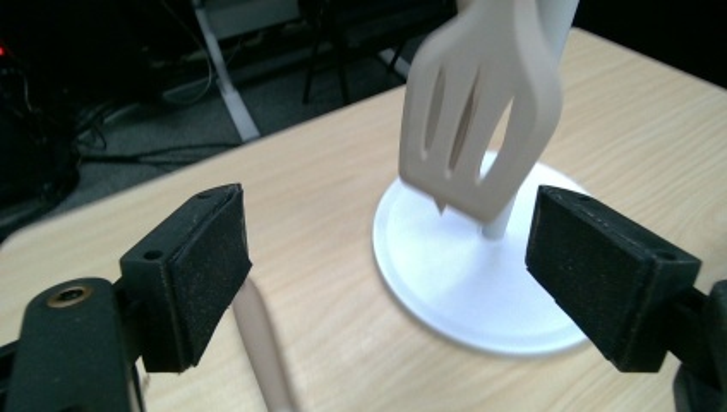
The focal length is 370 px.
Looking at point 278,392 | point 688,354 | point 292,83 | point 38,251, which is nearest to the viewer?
point 688,354

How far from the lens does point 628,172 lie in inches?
14.86

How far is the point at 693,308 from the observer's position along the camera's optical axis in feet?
0.218

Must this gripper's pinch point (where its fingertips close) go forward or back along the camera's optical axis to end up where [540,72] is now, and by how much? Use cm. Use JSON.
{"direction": "forward", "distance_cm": 5.7}

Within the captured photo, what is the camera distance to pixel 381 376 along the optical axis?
263 mm

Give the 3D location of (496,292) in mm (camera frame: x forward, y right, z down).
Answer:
(289, 104, 67)

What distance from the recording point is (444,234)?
32.6cm

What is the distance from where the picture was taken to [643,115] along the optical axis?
1.425ft

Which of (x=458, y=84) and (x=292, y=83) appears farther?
(x=292, y=83)

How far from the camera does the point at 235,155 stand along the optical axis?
42.9 centimetres

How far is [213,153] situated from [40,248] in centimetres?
114.9

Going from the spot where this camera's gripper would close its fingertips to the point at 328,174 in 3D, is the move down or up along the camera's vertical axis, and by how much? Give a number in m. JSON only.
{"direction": "up", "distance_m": 0.036}

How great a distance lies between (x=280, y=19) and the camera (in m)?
1.569

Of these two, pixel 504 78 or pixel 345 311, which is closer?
pixel 504 78

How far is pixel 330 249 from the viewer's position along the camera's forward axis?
0.335m

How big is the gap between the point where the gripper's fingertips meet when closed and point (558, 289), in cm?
4.7

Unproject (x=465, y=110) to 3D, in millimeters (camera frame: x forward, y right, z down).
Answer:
(199, 55, -51)

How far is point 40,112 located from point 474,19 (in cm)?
180.6

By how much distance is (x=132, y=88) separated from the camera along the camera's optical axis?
146.6 centimetres

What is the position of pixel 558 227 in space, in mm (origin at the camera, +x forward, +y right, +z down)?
(91, 48, 5)

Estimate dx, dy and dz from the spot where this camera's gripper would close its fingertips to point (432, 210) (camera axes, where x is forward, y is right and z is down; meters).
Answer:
(0.232, 0.054, 0.002)

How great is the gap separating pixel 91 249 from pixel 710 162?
621mm

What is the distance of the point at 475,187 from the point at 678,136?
0.350m

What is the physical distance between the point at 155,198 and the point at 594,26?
1.494 meters

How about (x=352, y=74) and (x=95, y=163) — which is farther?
(x=352, y=74)

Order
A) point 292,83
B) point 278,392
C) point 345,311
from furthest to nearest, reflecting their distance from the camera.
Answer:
point 292,83
point 345,311
point 278,392

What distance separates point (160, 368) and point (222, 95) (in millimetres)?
1779
